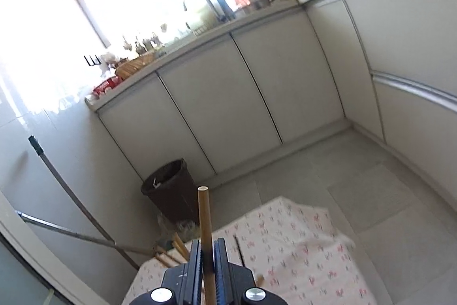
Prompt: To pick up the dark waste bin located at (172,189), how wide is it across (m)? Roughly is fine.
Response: 0.21 m

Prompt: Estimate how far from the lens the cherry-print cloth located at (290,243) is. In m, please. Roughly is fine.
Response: About 0.50 m from the camera.

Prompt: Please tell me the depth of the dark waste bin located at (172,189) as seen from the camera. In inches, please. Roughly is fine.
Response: I'd estimate 42 in.

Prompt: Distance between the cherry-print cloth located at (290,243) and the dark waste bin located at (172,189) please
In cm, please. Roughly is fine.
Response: Around 68 cm, point to point.

